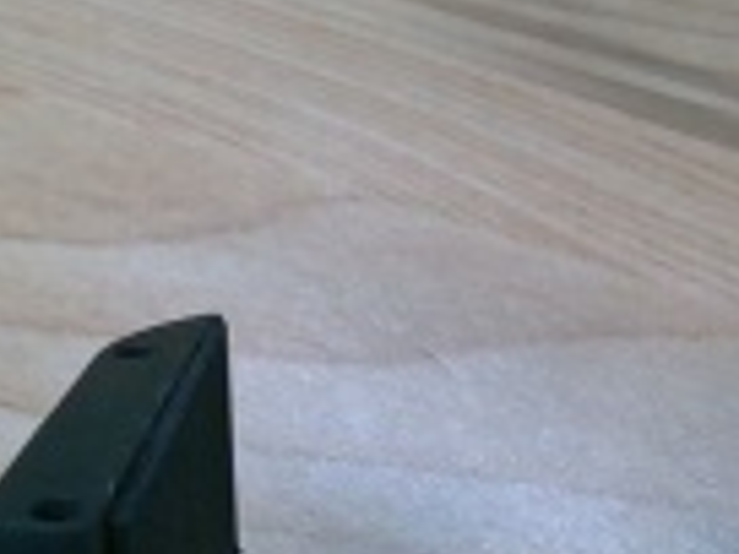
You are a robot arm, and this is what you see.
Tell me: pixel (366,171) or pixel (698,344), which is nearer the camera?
Pixel (698,344).
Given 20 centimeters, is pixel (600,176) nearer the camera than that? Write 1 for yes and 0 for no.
1
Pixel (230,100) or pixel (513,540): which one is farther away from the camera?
Pixel (230,100).
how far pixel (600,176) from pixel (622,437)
About 3.6 centimeters.
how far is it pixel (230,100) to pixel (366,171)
About 2.3 centimeters.
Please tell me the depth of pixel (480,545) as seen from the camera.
About 11.6 centimeters.
